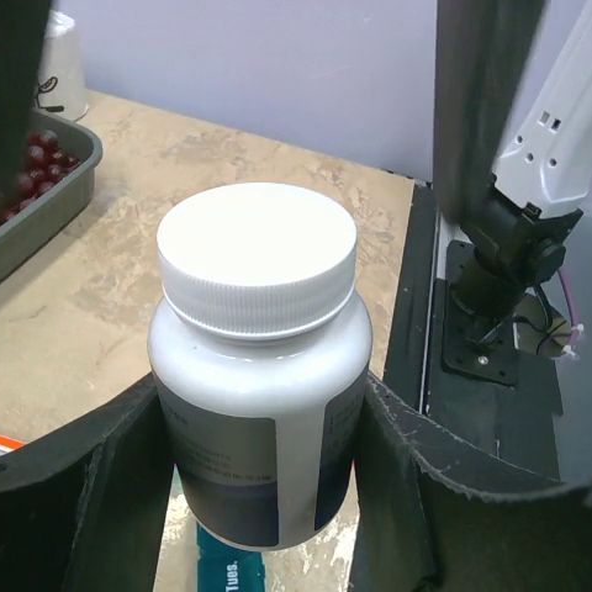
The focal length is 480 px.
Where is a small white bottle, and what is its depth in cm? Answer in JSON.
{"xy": [262, 336], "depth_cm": 8.6}
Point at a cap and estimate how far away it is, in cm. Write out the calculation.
Pixel: (258, 255)
Edges: (159, 260), (354, 260)
Apparent span = 354 - 159 = 195 px
Physical span ≈ 3.6 cm
Distance from the camera = focal length · physical span / apparent span = 480 · 3.6 / 195 = 8.9 cm
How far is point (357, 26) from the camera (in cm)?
61.6
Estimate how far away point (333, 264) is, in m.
0.086
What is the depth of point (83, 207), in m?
0.530
